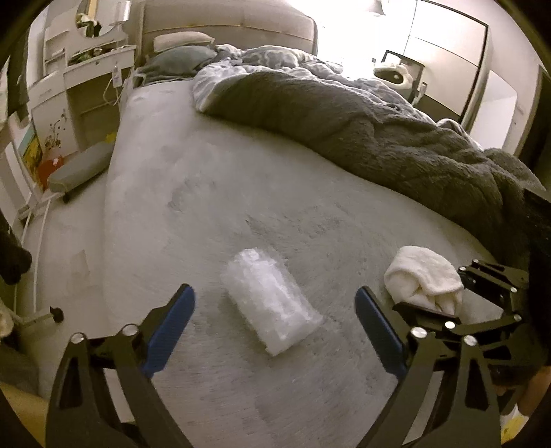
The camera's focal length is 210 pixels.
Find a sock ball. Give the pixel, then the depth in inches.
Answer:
(x=424, y=279), 4.9in
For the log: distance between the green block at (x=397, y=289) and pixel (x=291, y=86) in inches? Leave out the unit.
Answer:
not found
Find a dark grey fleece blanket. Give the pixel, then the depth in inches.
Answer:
(x=379, y=138), 10.4in
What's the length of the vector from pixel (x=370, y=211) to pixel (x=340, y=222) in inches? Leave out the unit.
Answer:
1.9
